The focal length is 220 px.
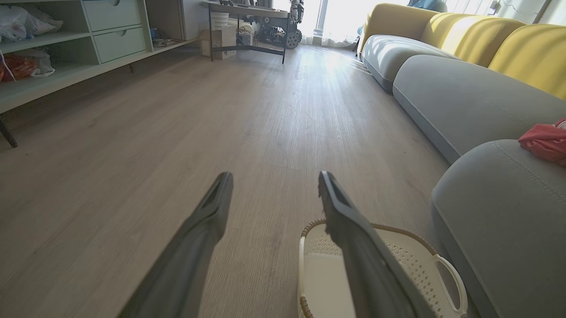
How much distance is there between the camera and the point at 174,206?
672 millimetres

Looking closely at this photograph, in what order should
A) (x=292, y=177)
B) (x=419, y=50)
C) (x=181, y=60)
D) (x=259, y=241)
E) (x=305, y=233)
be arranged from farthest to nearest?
(x=181, y=60), (x=419, y=50), (x=292, y=177), (x=259, y=241), (x=305, y=233)

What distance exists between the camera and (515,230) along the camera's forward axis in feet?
1.28

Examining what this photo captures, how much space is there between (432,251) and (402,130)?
37.82 inches

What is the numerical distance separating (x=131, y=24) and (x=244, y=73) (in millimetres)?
840

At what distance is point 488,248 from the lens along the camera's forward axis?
1.422 feet

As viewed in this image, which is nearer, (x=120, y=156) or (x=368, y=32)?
(x=120, y=156)

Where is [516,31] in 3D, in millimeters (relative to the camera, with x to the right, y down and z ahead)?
(1540, -793, 1302)

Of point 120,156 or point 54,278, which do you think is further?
point 120,156

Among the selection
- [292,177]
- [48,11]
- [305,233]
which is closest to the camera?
[305,233]

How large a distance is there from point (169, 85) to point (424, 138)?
5.424ft

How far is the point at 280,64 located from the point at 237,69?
1.681 feet

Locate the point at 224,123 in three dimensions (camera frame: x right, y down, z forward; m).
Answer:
(-0.295, -0.151, 1.127)

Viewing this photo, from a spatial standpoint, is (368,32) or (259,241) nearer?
(259,241)

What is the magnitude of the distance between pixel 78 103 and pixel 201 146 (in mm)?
833

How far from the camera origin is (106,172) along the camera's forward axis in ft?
2.50

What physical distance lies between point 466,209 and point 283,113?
96.4cm

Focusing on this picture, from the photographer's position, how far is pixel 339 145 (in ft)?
3.44

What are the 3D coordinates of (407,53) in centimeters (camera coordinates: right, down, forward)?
(95.6, -75.0, 161.1)

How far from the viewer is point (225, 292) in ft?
1.59

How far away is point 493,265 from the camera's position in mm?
416

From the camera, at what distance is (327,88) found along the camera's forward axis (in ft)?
5.77

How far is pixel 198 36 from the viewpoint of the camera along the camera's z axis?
2.05 meters
